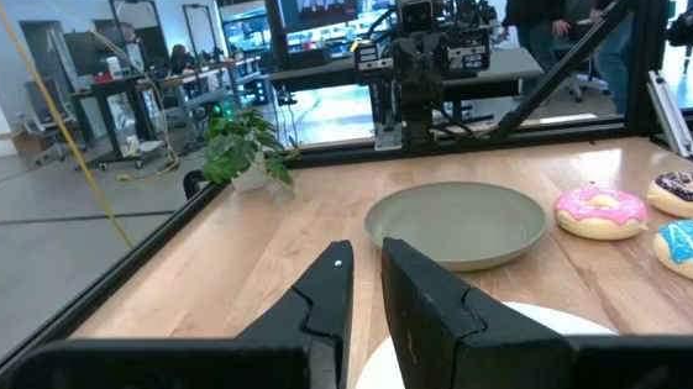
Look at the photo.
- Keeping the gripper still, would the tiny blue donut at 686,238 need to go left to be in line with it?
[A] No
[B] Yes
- B
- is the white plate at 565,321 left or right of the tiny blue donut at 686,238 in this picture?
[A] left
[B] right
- A
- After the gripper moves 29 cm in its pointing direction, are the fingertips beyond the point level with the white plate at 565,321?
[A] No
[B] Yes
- B
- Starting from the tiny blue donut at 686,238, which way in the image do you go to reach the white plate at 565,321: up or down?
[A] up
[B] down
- B
